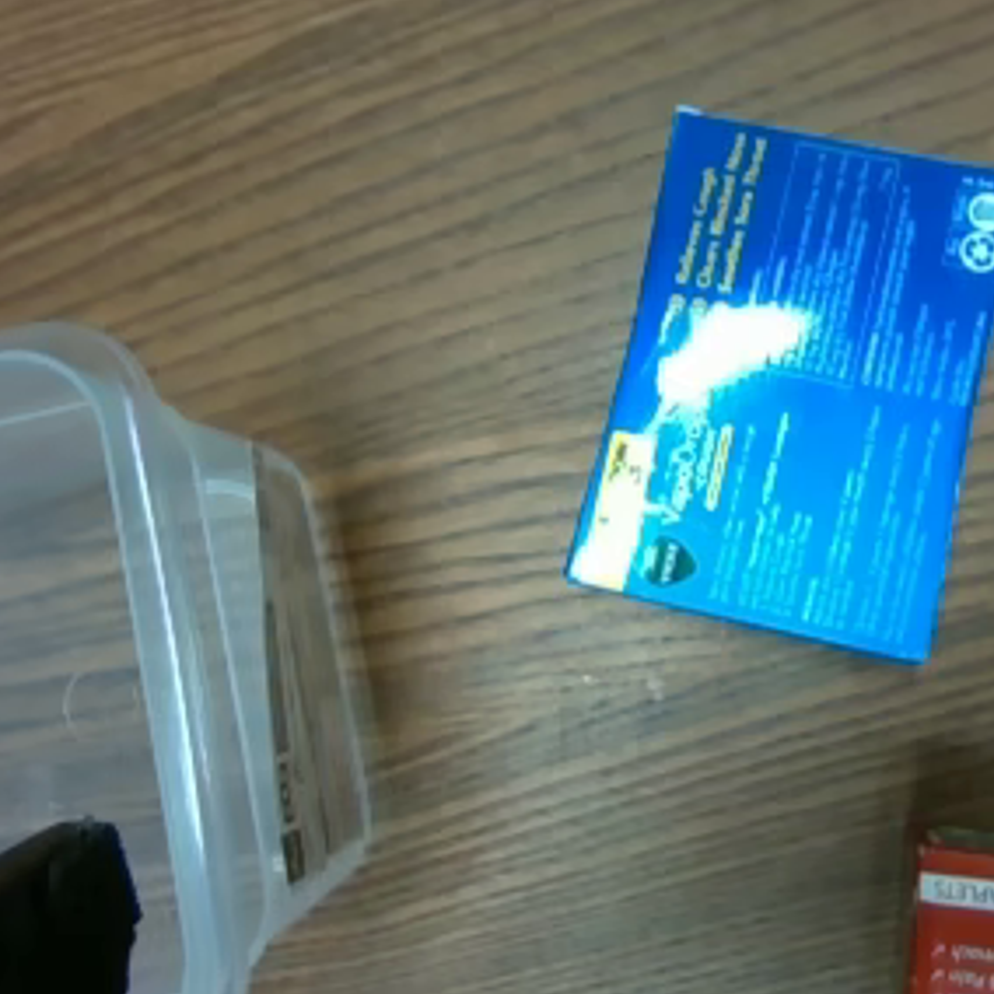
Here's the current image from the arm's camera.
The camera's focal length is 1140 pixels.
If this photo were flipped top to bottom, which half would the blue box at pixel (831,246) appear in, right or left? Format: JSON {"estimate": "right"}
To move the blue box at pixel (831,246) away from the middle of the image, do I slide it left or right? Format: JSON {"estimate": "right"}
